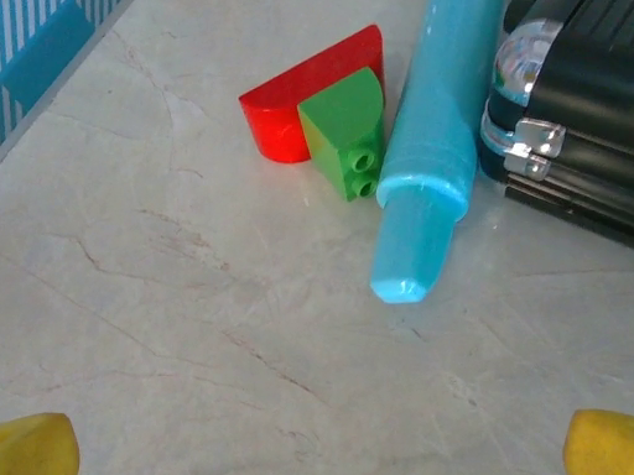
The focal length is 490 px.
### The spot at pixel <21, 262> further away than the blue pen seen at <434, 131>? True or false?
True

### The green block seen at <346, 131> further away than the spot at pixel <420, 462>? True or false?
True

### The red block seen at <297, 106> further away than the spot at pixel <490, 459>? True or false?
True

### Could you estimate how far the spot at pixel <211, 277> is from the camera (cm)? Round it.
About 19 cm

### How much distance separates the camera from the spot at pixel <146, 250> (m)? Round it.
About 0.20 m

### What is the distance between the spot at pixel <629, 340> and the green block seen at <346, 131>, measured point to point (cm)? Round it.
About 11 cm

